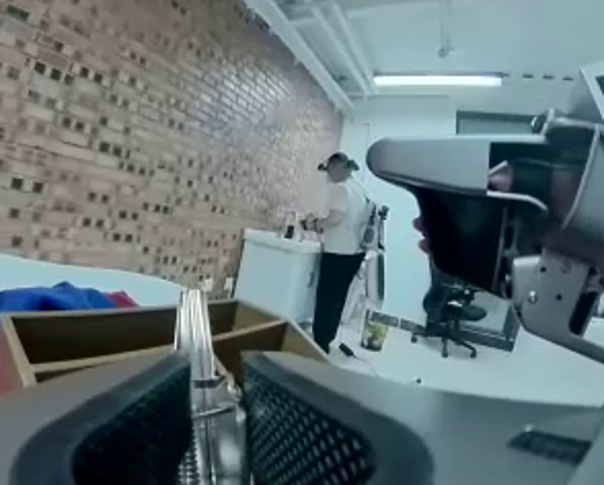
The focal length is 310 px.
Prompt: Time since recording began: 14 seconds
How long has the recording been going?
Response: 14 seconds.

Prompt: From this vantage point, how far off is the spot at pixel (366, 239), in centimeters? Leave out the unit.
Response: 261

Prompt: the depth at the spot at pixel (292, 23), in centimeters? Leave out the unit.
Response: 261

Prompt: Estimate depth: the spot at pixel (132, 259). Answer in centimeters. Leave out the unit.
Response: 159

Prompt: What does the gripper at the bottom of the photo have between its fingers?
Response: It is holding a shiny, silvery metal object upright between its fingers.

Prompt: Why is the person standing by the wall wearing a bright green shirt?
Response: The shirt is white, not green.

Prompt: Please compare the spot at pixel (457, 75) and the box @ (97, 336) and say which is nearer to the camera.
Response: box @ (97, 336)

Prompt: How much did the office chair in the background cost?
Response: Can't tell from the photo.

